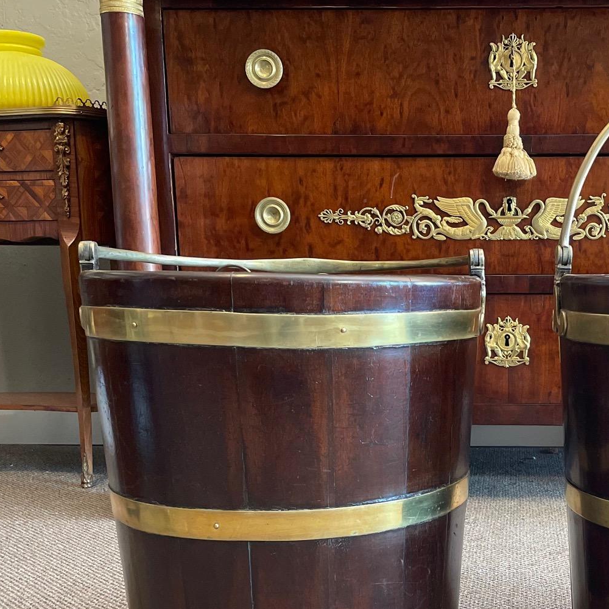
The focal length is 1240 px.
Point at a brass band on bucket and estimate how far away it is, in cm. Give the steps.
Pixel: (279, 329)
Endpoints: (80, 321), (478, 329)
Apparent size = √((478 - 80)² + (329 - 321)²) = 398 px
Actual size ≈ 34.6 cm
Depth = focal length × actual size / apparent size = 1240 × 34.6 / 398 = 107.8 cm
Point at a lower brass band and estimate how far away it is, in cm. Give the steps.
Pixel: (289, 517)
Endpoints: (117, 520), (466, 498)
Apparent size = √((466 - 117)² + (520 - 498)²) = 350 px
Actual size ≈ 31.6 cm
Depth = focal length × actual size / apparent size = 1240 × 31.6 / 350 = 112.0 cm
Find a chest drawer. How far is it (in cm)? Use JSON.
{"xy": [457, 68], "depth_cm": 181.2}
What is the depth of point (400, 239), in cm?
186.2
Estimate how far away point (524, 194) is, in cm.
185.2
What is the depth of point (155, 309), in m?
1.079
